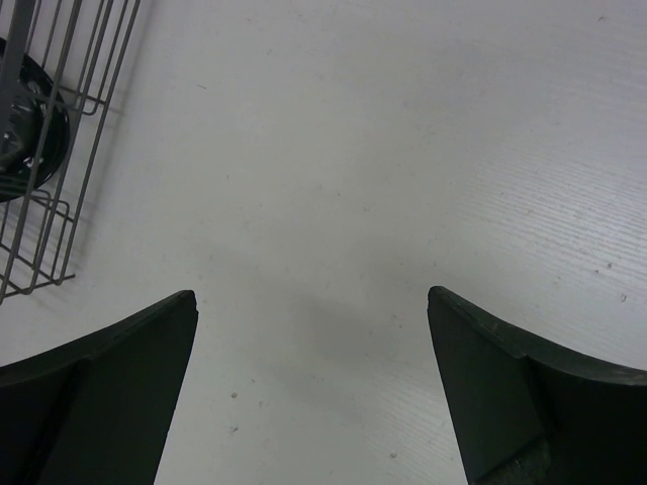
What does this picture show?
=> It shows a gripper's two dark fingers over a mostly bare, light-coloured surface, with part of a wire rack holding a glossy black item at the upper left.
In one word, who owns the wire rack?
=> Unknown
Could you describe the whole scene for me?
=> A pale, mostly empty surface with small dark specks and scuffs fills most of the view. In the upper left corner there is part of a metal wire rack with a shiny black rounded item in it. Two dark gripper fingers reach in from the lower left and lower right.
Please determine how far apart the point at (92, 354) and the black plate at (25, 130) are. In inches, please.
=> 14.4 in.
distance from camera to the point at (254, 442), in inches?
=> 12.1 in.
